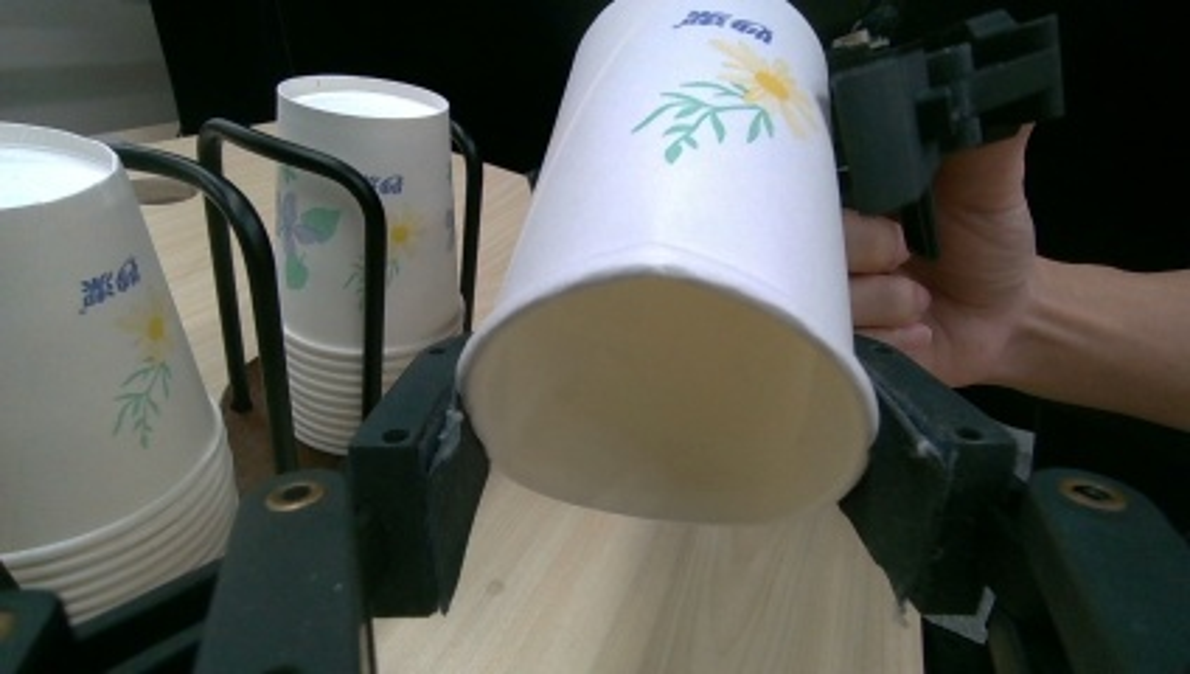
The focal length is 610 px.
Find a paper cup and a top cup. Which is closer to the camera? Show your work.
Paper cup: pixel (110, 414), depth ~ 13.6 cm
Top cup: pixel (369, 119), depth ~ 18.0 cm
Comparison: 13.6 < 18.0
Answer: paper cup
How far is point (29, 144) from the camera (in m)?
0.136
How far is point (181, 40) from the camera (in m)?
1.079
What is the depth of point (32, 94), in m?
1.063
